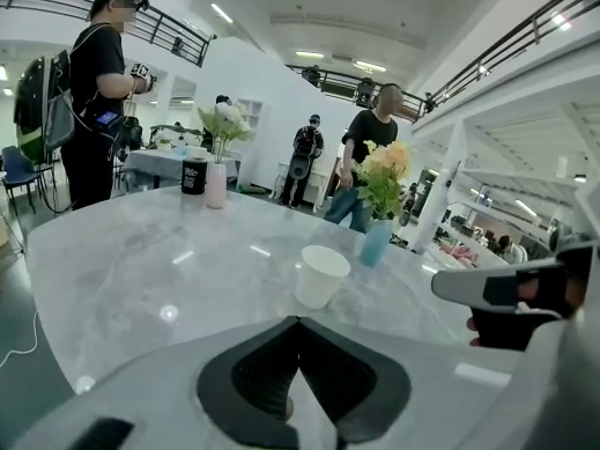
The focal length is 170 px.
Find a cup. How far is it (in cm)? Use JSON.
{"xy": [320, 275], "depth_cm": 21.1}
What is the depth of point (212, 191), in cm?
45.3
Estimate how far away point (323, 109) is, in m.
3.14
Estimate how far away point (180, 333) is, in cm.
15.2
